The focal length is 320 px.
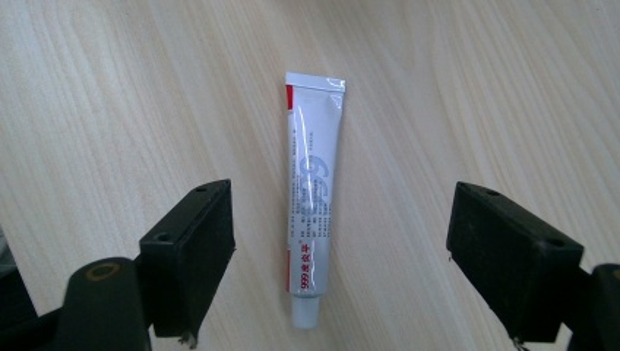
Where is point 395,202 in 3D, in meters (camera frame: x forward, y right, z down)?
(0.191, 0.052, 0.016)

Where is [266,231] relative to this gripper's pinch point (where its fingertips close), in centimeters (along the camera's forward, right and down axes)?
(6.6, -3.3, 2.5)

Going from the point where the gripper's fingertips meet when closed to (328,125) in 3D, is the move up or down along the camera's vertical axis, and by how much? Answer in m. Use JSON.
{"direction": "up", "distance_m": 0.034}

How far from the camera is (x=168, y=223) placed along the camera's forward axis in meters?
0.073

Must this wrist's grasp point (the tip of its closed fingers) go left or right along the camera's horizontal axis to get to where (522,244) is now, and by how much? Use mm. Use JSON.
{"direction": "right", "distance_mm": 38}

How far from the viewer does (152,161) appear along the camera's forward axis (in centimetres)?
17.1

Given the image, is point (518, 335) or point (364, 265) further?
point (364, 265)

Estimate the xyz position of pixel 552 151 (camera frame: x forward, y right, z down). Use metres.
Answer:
(0.210, 0.161, -0.016)

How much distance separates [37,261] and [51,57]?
106mm

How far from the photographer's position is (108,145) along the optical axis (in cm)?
16.8

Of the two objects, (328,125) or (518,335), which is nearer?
(518,335)

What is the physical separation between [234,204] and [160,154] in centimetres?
4.8

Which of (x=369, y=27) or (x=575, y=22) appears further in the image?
(x=575, y=22)

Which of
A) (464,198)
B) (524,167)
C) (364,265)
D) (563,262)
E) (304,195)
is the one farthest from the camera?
(524,167)

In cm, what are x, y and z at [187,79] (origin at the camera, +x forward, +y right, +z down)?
(17.6, -6.8, -5.3)

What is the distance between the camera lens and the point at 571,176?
211 mm

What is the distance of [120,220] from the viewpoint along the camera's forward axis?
167mm

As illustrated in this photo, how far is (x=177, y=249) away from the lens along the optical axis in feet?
0.213

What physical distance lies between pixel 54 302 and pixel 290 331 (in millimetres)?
122

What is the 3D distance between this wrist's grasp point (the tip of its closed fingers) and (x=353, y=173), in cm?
7.8

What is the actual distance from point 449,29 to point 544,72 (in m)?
0.073

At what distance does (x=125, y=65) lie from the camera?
0.171 meters

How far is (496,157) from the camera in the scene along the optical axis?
0.203 meters

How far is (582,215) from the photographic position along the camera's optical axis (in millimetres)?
211

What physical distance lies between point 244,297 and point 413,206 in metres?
0.111

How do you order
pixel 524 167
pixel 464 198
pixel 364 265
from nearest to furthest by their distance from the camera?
pixel 464 198 → pixel 364 265 → pixel 524 167

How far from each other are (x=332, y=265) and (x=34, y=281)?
6.06 inches
